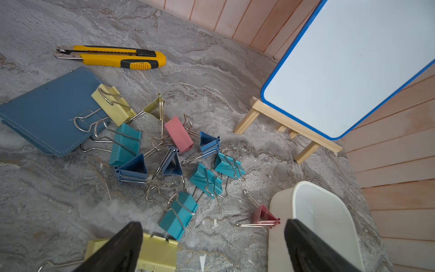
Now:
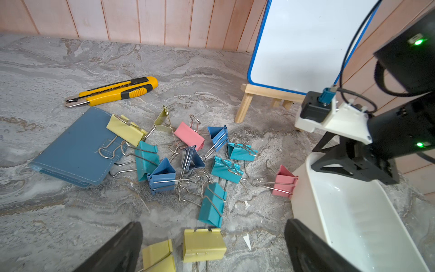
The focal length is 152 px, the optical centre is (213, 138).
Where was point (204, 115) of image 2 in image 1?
[203, 113]
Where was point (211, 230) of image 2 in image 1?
[168, 240]
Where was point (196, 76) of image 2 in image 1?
[210, 68]
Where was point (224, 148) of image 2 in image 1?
[213, 157]
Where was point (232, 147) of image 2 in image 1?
[220, 159]
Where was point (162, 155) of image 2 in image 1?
[144, 143]
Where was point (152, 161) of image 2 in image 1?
[129, 148]
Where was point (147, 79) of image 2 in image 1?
[154, 55]
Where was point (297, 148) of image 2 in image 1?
[288, 179]
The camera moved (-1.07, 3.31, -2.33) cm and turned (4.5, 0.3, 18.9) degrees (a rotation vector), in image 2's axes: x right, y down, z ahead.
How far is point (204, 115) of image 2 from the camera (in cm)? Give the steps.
Match in image 1: (203, 113)
Lens distortion: small
Corrected for the turn = (203, 113) rotated by (-4.5, -0.3, -18.9) degrees = (197, 130)
Shift in y = 130 − 115 = 15 px
Pixels from centre = 130 − 138 = -8 px
Depth = (focal length × move down − pixels from centre × move ahead) ÷ shift = (152 × 3.31 − (-8) × (-2.33)) ÷ 15 = (503.12 − 18.64) ÷ 15 = 484.48 ÷ 15 = 32.3 cm
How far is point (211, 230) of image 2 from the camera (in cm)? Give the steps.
Match in image 1: (168, 240)
Lens distortion: small, but non-square pixels can throw off triangulation
Estimated depth ≈ 20.9 cm
